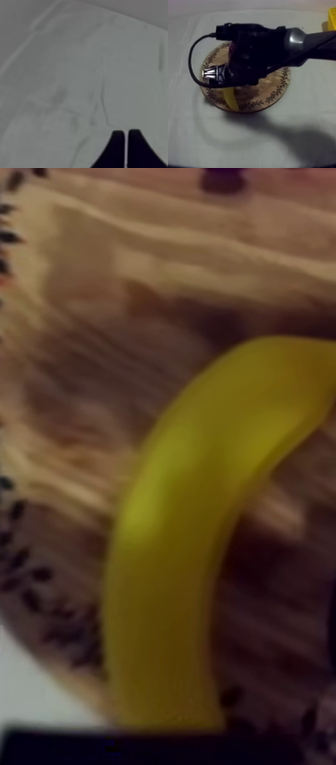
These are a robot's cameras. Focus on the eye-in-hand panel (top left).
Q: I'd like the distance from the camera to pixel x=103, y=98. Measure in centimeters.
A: That's 40.6 cm.
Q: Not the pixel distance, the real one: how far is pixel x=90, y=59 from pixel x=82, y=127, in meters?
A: Looks like 0.168 m.
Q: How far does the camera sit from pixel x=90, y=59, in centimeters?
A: Maybe 48.0 cm.
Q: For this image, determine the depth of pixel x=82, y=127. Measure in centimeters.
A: Its depth is about 35.6 cm.
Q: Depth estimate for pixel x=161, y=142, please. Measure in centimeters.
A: Estimated at 35.4 cm.
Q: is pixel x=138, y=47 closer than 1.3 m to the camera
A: yes
